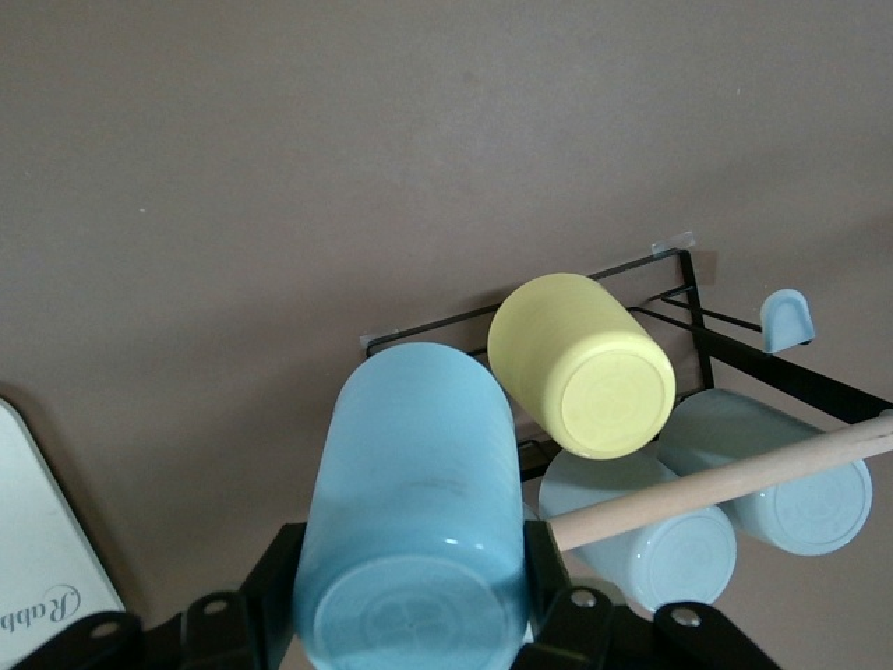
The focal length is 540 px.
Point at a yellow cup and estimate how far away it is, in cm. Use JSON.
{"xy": [583, 366], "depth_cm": 21.8}
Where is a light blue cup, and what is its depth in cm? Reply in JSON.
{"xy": [413, 538], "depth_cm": 12.5}
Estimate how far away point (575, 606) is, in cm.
11.0
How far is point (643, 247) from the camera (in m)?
0.37
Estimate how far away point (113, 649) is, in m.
0.10
